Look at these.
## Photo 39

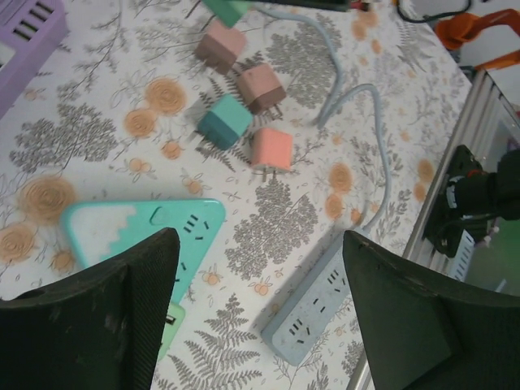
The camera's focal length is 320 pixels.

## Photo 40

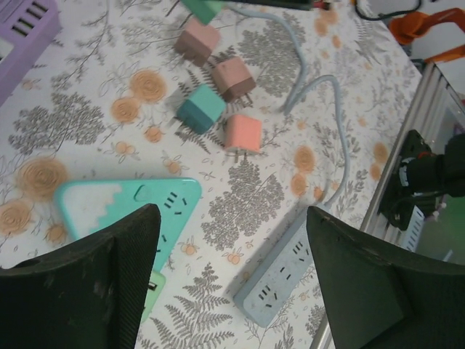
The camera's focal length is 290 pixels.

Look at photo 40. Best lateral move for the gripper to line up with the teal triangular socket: left.
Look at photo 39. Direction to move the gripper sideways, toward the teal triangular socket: left.
